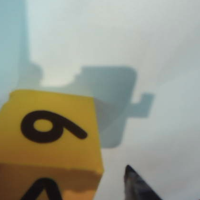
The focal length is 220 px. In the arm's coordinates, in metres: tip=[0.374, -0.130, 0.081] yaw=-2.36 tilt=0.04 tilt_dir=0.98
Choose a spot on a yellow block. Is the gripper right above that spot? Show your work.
Yellow block: at (42, 138)
Going straight down, the gripper lands at: (47, 173)
Gap right in the picture ~ -0.002 m
Gap up in the picture ~ 0.015 m
Picture right, in the arm's axes = (cos(yaw), sin(yaw)) = (cos(-2.36), sin(-2.36)) = (-0.710, -0.704)
Picture up, in the arm's axes = (-sin(yaw), cos(yaw)) = (0.704, -0.710)
Move = gap right * picture right + gap up * picture up = -0.002 * (-0.710, -0.704) + 0.015 * (0.704, -0.710) = (0.012, -0.009) m
New position = tip + move = (0.374, -0.130) + (0.012, -0.009) = (0.386, -0.139) m
Length of the move = sqrt(0.012**2 + (-0.009)**2) = 0.015 m
Lined up (within 0.02 m)? 0.015 < 0.02, so yes
